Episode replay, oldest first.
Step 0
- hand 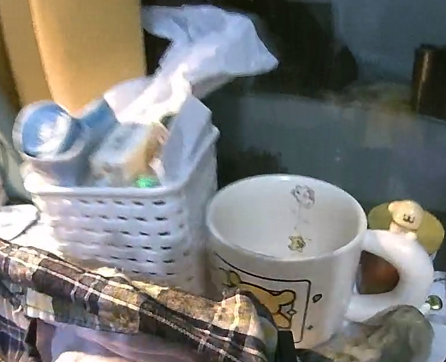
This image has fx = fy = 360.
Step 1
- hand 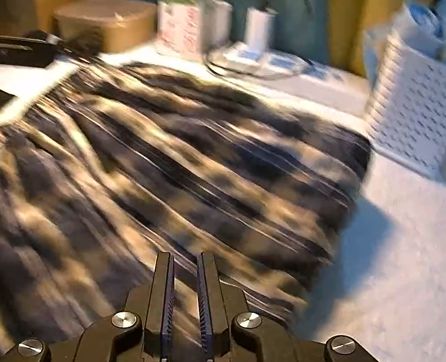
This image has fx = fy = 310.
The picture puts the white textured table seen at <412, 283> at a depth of 17.9 centimeters.
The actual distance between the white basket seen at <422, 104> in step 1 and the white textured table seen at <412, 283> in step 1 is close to 16.0 centimeters.
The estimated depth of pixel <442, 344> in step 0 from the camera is 16.9 centimeters.
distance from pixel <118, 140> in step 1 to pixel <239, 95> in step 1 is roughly 8.9 centimeters
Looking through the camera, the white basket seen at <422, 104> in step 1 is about 23.6 centimeters away.
